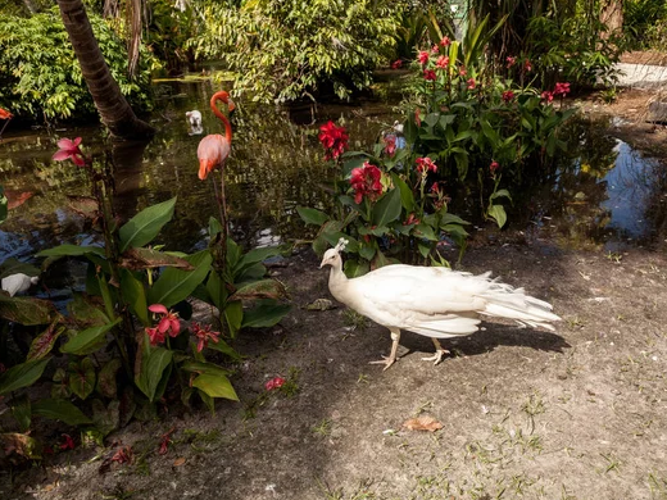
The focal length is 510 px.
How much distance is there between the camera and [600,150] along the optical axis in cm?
671

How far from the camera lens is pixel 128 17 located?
227 inches

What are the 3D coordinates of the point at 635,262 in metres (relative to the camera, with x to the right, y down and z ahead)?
(2.25, 0.09, 3.77)

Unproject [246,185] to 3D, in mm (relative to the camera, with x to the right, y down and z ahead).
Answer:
(-1037, -777, 6171)

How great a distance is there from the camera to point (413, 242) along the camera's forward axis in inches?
149

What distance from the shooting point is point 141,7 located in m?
5.63

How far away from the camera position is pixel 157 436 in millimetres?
2435

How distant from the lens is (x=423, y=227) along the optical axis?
336 centimetres

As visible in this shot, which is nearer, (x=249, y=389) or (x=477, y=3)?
(x=249, y=389)

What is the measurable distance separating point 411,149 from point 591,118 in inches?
206

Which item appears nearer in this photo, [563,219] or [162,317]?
[162,317]

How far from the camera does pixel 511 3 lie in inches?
256

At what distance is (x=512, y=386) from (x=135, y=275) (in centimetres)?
194

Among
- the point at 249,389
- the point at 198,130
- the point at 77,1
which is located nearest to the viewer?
the point at 249,389

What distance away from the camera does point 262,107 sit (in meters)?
10.9

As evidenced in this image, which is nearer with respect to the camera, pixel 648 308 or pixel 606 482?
pixel 606 482

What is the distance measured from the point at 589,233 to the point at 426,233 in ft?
6.16

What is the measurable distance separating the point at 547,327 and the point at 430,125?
269 cm

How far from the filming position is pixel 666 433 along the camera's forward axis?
2281mm

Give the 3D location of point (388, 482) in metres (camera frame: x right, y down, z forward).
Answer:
(0.23, 0.98, 2.16)

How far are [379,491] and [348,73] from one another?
9.67 meters

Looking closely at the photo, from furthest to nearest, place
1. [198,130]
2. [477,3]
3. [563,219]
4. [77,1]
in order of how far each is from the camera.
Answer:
[198,130], [477,3], [77,1], [563,219]

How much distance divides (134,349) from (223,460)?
0.70 metres
